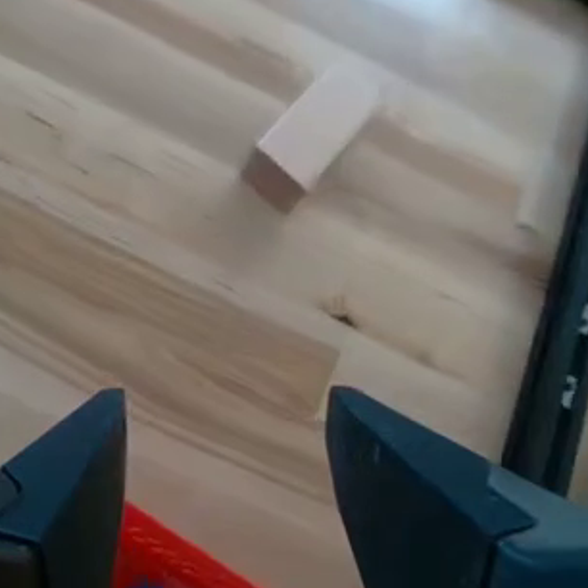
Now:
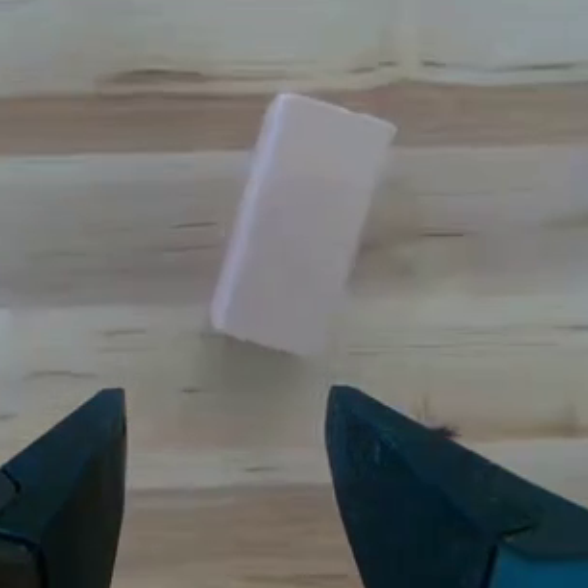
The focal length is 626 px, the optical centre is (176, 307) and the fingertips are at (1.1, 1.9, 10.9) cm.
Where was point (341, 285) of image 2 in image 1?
[319, 173]
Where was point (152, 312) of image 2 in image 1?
[205, 158]
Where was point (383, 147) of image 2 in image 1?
[374, 100]
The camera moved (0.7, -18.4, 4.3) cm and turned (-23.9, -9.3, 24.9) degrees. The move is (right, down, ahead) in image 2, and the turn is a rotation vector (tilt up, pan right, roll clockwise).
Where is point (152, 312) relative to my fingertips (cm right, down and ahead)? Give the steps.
In image 1: (205, 158)
Lens distortion: small
Corrected for the turn = (205, 158) rotated by (23.9, 9.3, -24.9) degrees = (177, -188)
Disparity in y = -188 - 312 = -500 px
Pixels from centre = -188 - 307 = -495 px
Depth = (focal length * move down - pixels from centre * move ahead) / disparity = (626 * (-18.4) - (-495) * 4.3) / (-500) = (-11518.4 - (-2128.5)) / (-500) = -9389.9 / (-500) = 18.8 cm
Right of the camera = (x - centre x) * depth / focal length = (152 - 176) * 18.8 / 626 = -0.7 cm
Down from the camera = (y - centre y) * depth / focal length = (312 - 307) * 18.8 / 626 = 0.2 cm
From the fingertips = (right, down, depth) - fingertips = (-0.7, 0.2, 18.8) - (1.1, 1.9, 10.9) = (-1.8, -1.7, 7.9) cm
Between the fingers? no
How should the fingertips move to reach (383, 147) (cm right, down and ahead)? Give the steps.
In image 1: (374, 100)
Lens distortion: small
Corrected for the turn = (374, 100) rotated by (23.9, 9.3, -24.9) degrees = (354, -413)
Disparity in y = -413 - 147 = -560 px
Pixels from centre = -413 - 307 = -720 px
Depth = (focal length * move down - pixels from centre * move ahead) / disparity = (626 * (-18.4) - (-720) * 4.3) / (-560) = (-11518.4 - (-3096)) / (-560) = -8422.4 / (-560) = 15.0 cm
Right of the camera = (x - centre x) * depth / focal length = (383 - 176) * 15.0 / 626 = 5.0 cm
Down from the camera = (y - centre y) * depth / focal length = (147 - 307) * 15.0 / 626 = -3.8 cm
From the fingertips = (right, down, depth) - fingertips = (5.0, -3.8, 15.0) - (1.1, 1.9, 10.9) = (3.9, -5.7, 4.1) cm
Between the fingers? no
